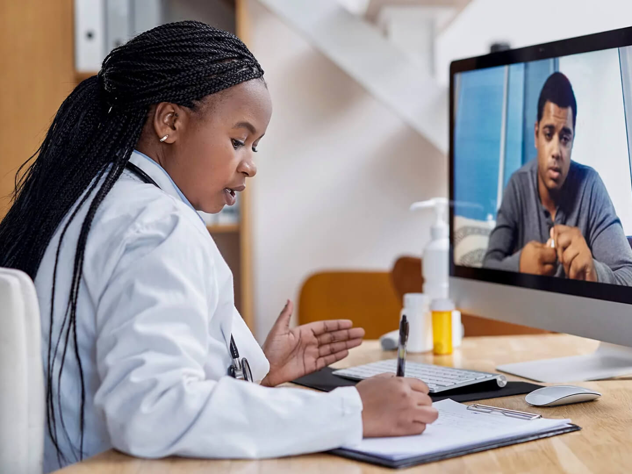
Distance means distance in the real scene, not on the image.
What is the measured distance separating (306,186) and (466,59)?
1.27 m

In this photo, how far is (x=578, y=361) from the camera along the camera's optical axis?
135 cm

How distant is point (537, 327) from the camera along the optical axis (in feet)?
4.37

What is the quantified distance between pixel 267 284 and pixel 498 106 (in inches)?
58.3

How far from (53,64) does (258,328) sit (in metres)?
1.14

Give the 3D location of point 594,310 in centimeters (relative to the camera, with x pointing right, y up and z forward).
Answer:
(45, -12, 120)

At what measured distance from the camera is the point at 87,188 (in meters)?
0.93

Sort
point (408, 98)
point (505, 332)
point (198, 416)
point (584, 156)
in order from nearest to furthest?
point (198, 416) → point (584, 156) → point (505, 332) → point (408, 98)

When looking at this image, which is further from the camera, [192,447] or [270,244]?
[270,244]

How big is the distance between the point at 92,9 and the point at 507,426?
208 cm

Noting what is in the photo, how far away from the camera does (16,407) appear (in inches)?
30.9

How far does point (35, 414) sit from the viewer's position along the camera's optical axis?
2.61 feet

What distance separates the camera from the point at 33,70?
2.55m

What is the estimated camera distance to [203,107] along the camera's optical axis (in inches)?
38.9

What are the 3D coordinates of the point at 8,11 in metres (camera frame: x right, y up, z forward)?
(-1.03, 0.75, 2.54)

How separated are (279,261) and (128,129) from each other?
175 cm

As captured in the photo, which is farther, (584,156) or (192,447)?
(584,156)

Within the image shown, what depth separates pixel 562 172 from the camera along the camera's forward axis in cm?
124

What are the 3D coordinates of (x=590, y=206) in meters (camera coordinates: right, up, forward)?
(0.44, 0.05, 1.19)

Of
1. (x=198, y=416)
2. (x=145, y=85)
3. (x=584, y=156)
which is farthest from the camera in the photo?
(x=584, y=156)

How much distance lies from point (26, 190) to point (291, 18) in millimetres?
1588

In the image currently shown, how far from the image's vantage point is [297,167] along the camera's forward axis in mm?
2688

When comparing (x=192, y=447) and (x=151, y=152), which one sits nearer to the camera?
(x=192, y=447)
